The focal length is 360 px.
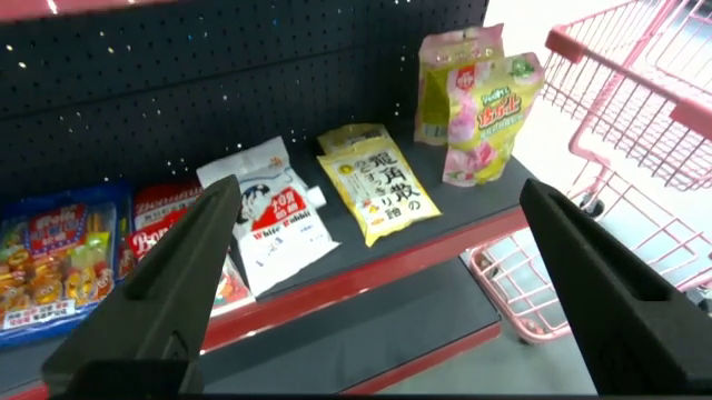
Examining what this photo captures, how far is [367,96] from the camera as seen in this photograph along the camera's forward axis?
0.67 meters

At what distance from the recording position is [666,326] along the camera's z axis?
72 millimetres

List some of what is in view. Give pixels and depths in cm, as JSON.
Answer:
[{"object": "yellow bag", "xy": [378, 190], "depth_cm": 57.3}, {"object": "pink-green pouch", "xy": [478, 106], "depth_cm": 52.9}, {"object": "white bag", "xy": [273, 217], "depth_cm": 52.2}]

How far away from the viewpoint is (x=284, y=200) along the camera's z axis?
0.54 meters

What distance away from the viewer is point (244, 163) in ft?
1.86

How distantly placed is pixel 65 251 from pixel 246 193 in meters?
0.25

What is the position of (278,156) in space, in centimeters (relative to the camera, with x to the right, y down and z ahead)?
(-11.9, -8.2, 59.0)

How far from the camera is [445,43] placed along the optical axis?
573 mm

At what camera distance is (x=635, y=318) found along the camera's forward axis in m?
0.07

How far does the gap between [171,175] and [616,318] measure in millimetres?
658

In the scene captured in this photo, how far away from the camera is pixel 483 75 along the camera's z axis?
530 millimetres

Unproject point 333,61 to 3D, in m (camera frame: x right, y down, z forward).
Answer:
(-0.031, -0.240, 0.601)

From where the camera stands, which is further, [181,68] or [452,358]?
[452,358]

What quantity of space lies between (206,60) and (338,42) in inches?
8.01

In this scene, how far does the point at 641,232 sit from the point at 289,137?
1.29 meters

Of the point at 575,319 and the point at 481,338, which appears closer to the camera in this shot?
the point at 575,319

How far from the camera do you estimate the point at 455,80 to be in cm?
51.3

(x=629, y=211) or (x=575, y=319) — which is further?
(x=629, y=211)
